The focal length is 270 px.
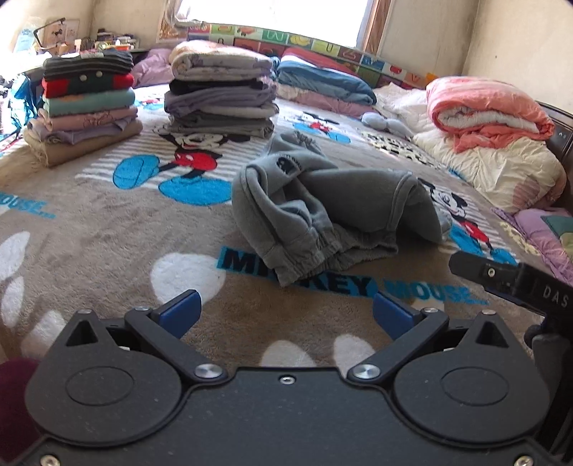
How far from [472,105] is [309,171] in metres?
0.924

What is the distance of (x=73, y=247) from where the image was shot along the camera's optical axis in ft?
0.709

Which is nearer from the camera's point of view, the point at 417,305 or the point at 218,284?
the point at 218,284

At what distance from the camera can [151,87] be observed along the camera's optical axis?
3.376ft

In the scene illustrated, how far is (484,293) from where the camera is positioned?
0.312 m

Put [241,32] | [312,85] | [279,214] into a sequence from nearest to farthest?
[279,214], [312,85], [241,32]

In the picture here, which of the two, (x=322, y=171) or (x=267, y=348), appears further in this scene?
(x=322, y=171)

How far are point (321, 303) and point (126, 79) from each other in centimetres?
52.8

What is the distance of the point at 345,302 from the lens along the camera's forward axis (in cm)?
25.8

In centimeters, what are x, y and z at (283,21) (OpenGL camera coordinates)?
(-2.8, 146.2, -144.6)

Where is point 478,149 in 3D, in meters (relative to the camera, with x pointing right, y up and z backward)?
(0.714, 0.305, -0.778)

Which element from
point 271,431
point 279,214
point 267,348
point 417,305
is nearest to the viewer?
point 271,431

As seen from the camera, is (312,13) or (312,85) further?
(312,13)

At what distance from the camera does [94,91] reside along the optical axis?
34.8 centimetres

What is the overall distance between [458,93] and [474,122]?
0.137 metres

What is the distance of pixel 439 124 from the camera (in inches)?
34.90

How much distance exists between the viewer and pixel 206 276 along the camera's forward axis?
0.794ft

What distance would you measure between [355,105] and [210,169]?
1.122 meters

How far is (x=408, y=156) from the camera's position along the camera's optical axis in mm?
822

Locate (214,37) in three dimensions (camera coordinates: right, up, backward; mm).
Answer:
(-483, 1276, -1378)

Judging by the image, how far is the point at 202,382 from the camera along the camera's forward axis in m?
0.055

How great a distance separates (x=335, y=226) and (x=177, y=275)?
0.618 feet

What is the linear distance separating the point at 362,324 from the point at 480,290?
0.229m
